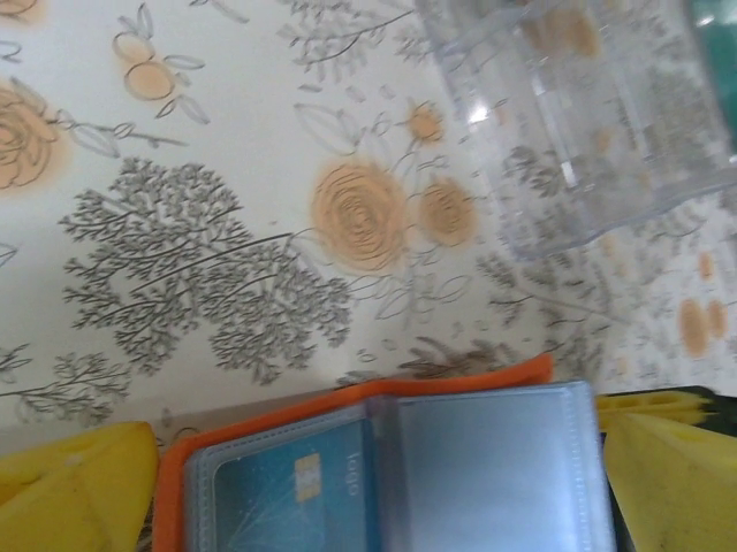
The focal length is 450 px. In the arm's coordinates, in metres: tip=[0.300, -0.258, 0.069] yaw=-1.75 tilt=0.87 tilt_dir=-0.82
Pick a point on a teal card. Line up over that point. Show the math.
Teal card: at (289, 498)
Going straight down, the gripper lands at: (294, 422)
Error right in the picture: about -0.002 m
Error up in the picture: about -0.020 m
Picture right, in the arm's axes = (cos(yaw), sin(yaw)) = (cos(-1.75), sin(-1.75)) = (-0.178, -0.984)
Picture up, in the arm's axes = (-sin(yaw), cos(yaw)) = (0.984, -0.178)
Move = error right * picture right + error up * picture up = -0.002 * (-0.178, -0.984) + (-0.020) * (0.984, -0.178) = (-0.019, 0.006) m
New position = tip + move = (0.300, -0.258) + (-0.019, 0.006) = (0.281, -0.252) m
Distance to move = sqrt((-0.019)^2 + 0.006^2) = 0.01992 m
Already lined up (within 0.02 m)? 0.01992 < 0.02, so yes
